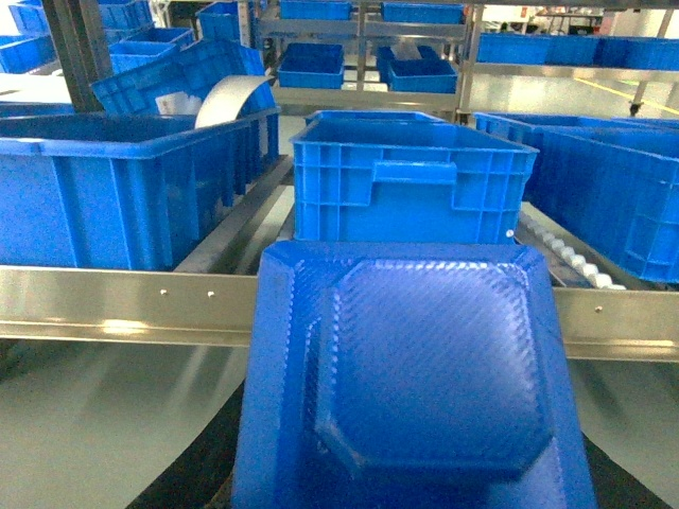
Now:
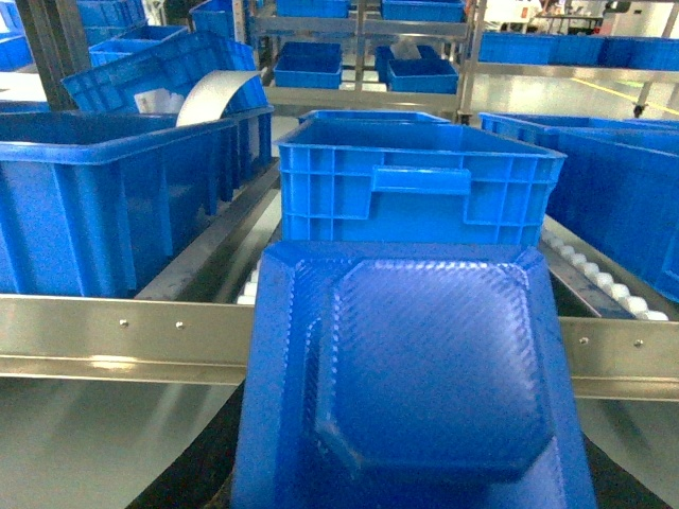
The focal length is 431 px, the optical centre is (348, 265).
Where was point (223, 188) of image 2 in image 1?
[237, 182]
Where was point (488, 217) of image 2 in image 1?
[472, 204]
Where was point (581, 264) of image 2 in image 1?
[559, 248]
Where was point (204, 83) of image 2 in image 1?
[220, 87]
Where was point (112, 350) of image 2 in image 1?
[153, 316]
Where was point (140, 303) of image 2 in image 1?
[178, 276]
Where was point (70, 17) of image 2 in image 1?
[94, 25]
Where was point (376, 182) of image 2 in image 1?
[376, 174]
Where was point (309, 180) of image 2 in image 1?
[319, 173]
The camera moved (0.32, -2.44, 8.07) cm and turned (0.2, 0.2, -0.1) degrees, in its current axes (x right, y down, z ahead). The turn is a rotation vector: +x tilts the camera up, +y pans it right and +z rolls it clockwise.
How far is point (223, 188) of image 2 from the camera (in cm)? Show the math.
In image 1: (237, 182)
Lens distortion: small
Without the rotation = (237, 182) rotated by (-0.2, -0.2, 0.1) degrees = (236, 183)
Parallax in x = 236 − 223 = 13 px
Pixels from centre = 236 − 348 = -112 px
Depth = (focal length × move right − pixels from centre × move ahead) / parallax = (431 × 0.32 − (-112) × 8.07) / 13 = (137.92 − (-903.84)) / 13 = 1041.76 / 13 = 80.1 cm
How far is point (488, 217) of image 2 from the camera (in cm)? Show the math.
In image 1: (472, 204)
Lens distortion: small
Without the rotation = (472, 204) rotated by (-0.2, -0.2, 0.1) degrees = (470, 206)
Parallax in x = 470 − 488 = -18 px
Pixels from centre = 470 − 348 = 122 px
Depth = (focal length × move right − pixels from centre × move ahead) / parallax = (431 × 0.32 − 122 × 8.07) / (-18) = (137.92 − 984.54) / (-18) = -846.62 / (-18) = 47.0 cm
